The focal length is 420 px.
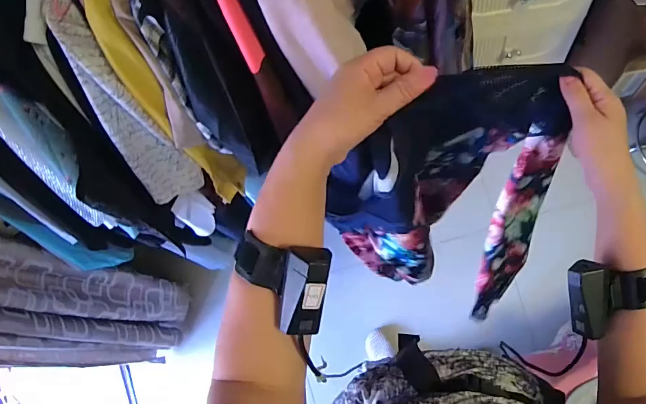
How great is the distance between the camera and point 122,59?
1.633 feet

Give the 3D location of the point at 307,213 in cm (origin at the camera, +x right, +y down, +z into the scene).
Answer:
(-1.3, 1.0, 34.8)

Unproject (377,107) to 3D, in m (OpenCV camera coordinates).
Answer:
(0.043, -0.078, 0.337)

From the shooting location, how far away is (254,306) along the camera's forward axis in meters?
0.331

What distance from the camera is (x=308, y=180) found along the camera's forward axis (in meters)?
0.340

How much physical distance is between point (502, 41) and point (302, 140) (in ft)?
3.145

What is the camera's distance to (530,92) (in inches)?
13.62

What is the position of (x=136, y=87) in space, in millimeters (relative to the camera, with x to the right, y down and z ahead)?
(-275, -158, 543)

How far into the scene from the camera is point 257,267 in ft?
1.083

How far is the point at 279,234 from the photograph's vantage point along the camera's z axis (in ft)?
1.112

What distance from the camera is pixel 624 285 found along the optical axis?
0.288 metres

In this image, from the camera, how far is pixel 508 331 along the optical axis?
4.510 feet

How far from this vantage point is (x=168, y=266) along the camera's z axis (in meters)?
1.478
